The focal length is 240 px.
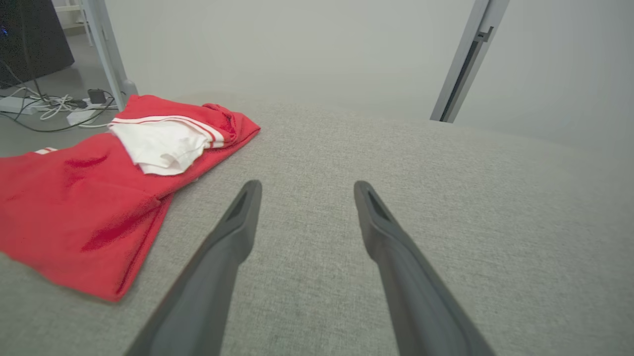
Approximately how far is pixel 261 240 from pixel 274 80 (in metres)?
0.633

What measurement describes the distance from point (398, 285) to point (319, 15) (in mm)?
685

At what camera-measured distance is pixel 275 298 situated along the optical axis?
0.155 m

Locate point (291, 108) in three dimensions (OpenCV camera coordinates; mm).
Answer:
(-40, -101, 394)

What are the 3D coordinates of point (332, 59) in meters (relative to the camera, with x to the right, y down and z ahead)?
(0.044, -0.306, 0.660)

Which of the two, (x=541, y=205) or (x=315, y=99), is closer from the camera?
(x=541, y=205)

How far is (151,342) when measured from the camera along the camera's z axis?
0.161 feet

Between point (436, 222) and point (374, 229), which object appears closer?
point (374, 229)

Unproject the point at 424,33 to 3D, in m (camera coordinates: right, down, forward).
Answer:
(0.267, -0.340, 0.592)

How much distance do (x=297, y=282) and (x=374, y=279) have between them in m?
0.053

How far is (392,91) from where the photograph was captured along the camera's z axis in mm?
686

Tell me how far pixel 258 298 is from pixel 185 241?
0.241ft

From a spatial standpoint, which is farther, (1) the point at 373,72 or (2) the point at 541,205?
(1) the point at 373,72

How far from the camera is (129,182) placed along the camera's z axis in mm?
189

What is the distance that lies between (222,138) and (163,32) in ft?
2.190

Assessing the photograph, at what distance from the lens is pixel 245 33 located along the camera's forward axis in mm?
656

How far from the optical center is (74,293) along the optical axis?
0.480ft

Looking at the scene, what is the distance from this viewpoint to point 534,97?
0.628 m

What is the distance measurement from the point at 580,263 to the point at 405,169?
16.2 cm

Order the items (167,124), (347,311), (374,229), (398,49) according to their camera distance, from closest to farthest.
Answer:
(374,229) < (347,311) < (167,124) < (398,49)

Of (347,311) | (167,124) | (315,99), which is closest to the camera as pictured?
(347,311)

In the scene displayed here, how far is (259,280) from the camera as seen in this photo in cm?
16.3

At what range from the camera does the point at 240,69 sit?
0.721 meters
